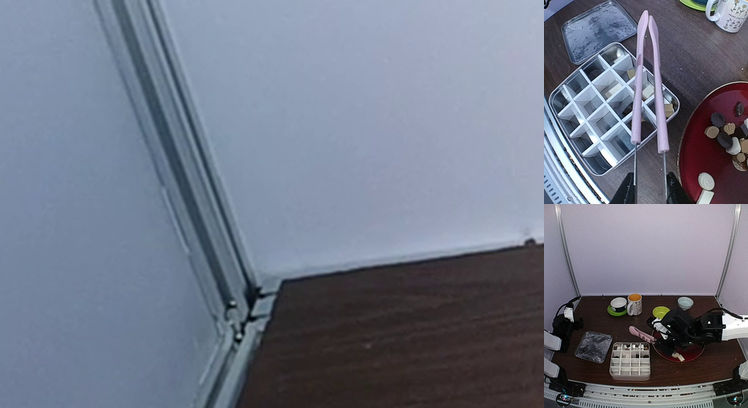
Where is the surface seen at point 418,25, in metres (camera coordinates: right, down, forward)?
(0.093, -0.118, 0.443)

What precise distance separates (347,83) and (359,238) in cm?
11.4

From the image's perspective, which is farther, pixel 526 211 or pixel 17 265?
pixel 526 211

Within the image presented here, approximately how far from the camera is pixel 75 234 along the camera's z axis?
1.231 ft

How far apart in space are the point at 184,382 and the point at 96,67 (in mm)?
211

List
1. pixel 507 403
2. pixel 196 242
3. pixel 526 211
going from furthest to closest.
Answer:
pixel 196 242 → pixel 526 211 → pixel 507 403

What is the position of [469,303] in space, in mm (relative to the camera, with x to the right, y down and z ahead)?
(119, 58, 407)

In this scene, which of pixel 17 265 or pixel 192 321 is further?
pixel 192 321

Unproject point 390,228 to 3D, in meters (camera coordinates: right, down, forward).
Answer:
(0.085, 0.017, 0.501)

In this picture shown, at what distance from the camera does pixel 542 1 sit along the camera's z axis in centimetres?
41.7

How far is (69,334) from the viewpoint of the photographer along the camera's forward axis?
1.142 ft

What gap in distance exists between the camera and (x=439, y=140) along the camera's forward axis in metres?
0.468

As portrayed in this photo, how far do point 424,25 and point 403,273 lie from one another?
16.6 cm

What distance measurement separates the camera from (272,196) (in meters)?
0.513

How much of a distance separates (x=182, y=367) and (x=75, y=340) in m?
0.114

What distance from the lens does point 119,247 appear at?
41.6cm

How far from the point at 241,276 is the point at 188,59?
0.167 meters

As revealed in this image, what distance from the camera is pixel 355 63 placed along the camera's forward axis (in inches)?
18.15

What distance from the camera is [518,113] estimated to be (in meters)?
0.448

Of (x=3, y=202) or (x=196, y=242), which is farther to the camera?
(x=196, y=242)

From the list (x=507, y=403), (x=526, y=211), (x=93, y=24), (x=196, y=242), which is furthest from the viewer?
(x=196, y=242)

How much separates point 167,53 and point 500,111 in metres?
0.230

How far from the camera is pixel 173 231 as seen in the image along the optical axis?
19.21 inches
